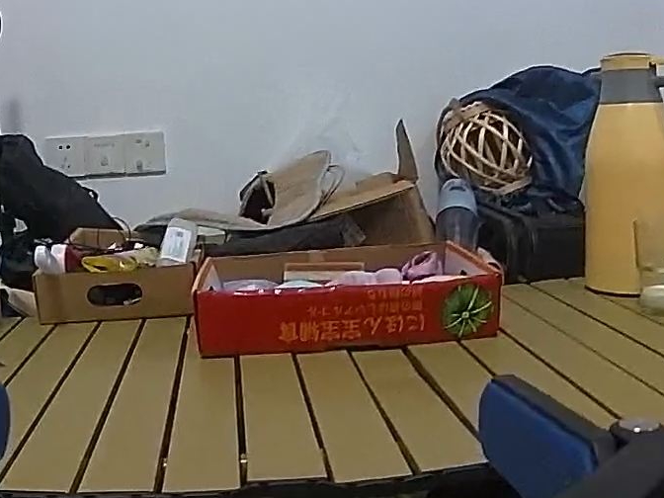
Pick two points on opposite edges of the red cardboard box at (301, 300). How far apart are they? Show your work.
True span ~ 32.0 cm
Opposite edges: (195, 307), (500, 289)
Apparent span = sqrt((500 - 195)**2 + (307 - 289)**2) = 306 px
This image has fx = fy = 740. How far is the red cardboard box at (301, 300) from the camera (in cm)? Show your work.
Depth = focal length * true span / apparent span = 740 * 32.0 / 306 = 77.4 cm
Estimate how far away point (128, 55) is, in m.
1.498
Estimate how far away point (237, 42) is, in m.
1.502
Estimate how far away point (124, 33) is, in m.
1.493
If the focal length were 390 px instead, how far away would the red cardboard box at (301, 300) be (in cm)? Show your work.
Depth = focal length * true span / apparent span = 390 * 32.0 / 306 = 40.8 cm
